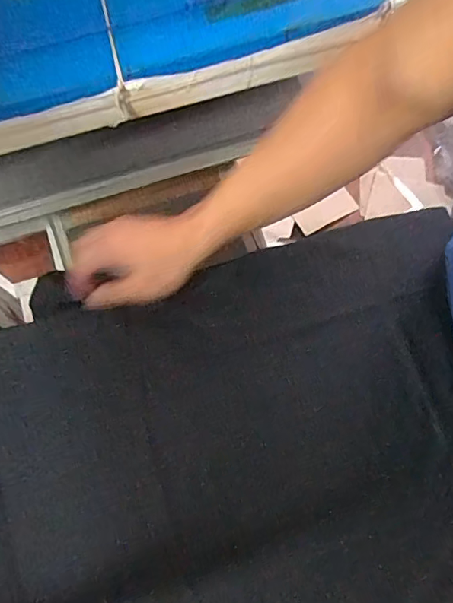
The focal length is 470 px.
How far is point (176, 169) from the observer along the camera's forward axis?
59.8 cm

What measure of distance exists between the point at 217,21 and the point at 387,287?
0.970ft

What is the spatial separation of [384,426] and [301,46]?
37.4cm

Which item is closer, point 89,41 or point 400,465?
point 400,465

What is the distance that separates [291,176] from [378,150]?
7.9 cm

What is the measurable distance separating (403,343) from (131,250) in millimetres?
286

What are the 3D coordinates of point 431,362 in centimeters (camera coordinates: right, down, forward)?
(21.3, 6.7, 45.7)

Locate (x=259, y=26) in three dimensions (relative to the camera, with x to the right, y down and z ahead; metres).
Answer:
(0.036, -0.244, 0.473)

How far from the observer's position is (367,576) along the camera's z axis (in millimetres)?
375

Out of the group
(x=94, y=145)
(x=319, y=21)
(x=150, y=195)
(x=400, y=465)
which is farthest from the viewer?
(x=150, y=195)

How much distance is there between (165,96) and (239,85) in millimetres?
75

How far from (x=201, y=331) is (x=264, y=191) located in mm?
150

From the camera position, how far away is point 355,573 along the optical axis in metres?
0.377

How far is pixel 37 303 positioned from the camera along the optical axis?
0.565 metres

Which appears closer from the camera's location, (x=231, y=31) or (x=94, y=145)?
(x=231, y=31)

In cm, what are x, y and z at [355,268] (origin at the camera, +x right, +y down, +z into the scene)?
(14.0, -2.9, 49.2)

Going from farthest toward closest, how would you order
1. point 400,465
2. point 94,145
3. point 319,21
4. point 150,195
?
point 150,195
point 94,145
point 319,21
point 400,465

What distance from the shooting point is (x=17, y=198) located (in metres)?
0.576

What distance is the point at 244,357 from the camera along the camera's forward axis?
475 millimetres

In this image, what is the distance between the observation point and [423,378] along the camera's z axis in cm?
45.2

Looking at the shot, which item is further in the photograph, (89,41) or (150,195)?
(150,195)

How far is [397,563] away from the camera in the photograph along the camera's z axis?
1.235 feet

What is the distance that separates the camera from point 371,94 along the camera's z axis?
39.4 cm
